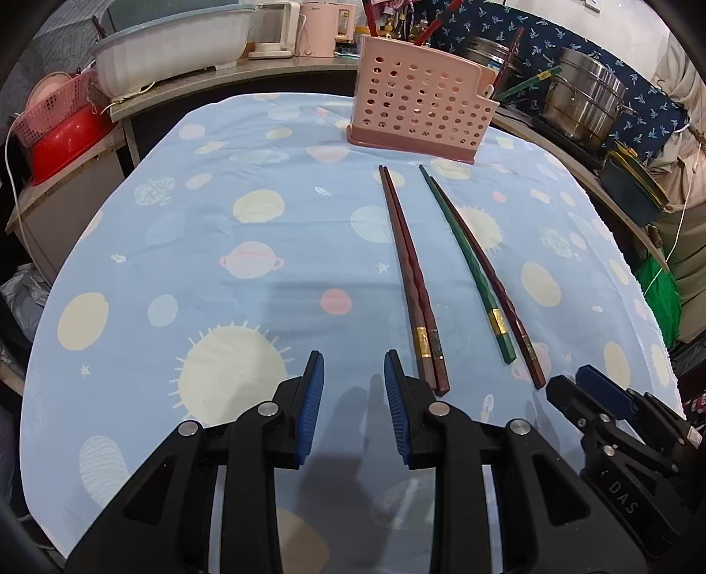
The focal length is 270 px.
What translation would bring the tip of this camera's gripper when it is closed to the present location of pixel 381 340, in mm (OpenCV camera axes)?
(17, -3, 27)

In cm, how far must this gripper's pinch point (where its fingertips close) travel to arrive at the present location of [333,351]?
2.2

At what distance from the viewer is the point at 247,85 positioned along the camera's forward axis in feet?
1.545

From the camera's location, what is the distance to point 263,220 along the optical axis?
0.680 feet

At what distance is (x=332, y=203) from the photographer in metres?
0.231

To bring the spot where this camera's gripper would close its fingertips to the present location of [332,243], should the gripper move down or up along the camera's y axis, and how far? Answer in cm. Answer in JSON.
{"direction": "up", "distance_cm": 6.7}

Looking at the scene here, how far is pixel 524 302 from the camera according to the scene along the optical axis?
0.192 m

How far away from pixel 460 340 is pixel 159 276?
0.708ft

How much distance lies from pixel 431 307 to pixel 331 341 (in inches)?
2.80

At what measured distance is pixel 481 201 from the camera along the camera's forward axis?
271mm

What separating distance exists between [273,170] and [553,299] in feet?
0.981

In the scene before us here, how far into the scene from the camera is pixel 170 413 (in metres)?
0.110

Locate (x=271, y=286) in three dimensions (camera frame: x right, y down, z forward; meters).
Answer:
(-0.053, 0.000, 0.170)

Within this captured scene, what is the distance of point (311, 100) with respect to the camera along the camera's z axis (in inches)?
14.85

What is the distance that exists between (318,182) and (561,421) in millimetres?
289

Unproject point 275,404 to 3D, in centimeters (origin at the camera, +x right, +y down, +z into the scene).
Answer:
(-2.5, 3.7, 7.8)

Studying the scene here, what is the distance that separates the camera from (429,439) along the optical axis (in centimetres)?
6.8

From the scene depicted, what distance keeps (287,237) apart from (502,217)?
0.738 feet

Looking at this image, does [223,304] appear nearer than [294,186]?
Yes

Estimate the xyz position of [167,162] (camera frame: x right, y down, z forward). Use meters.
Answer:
(-0.232, -0.155, 0.255)

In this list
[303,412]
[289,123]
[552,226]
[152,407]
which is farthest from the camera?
[289,123]

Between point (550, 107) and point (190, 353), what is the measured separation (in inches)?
42.18

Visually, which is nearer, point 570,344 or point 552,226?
point 570,344

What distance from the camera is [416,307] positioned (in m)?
0.171

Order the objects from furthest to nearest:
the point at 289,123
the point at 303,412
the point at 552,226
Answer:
the point at 289,123, the point at 552,226, the point at 303,412

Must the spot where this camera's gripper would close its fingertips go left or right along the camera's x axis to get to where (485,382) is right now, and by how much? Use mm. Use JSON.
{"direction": "right", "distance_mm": 82}

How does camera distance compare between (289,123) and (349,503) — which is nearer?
(349,503)
